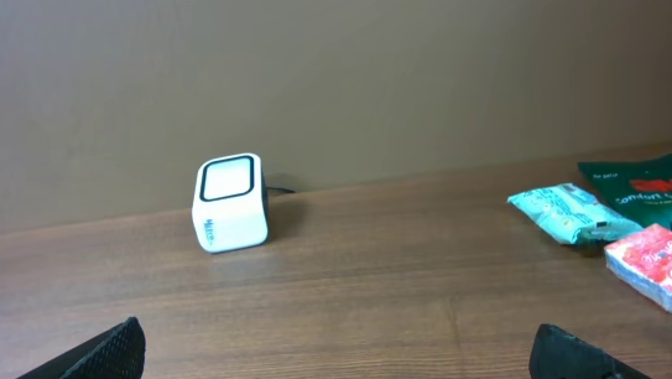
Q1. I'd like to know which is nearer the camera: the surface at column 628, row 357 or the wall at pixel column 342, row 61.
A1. Closer: the surface at column 628, row 357

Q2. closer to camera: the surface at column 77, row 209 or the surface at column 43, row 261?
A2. I'd say the surface at column 43, row 261.

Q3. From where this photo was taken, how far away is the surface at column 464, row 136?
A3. The camera is 59.4 centimeters from the surface at column 464, row 136.

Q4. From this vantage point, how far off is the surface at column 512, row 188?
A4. Estimated at 53.7 centimeters.

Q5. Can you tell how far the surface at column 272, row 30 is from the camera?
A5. It's about 53.9 centimeters away.

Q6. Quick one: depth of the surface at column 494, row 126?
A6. Its depth is about 58.6 centimeters.

